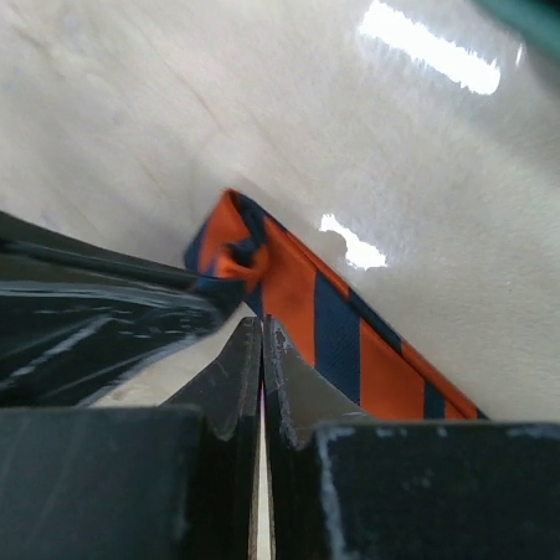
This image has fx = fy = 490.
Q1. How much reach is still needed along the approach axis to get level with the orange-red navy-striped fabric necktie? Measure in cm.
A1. The orange-red navy-striped fabric necktie is 3.3 cm ahead.

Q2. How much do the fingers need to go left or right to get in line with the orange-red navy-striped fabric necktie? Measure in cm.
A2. Maybe 0.5 cm left.

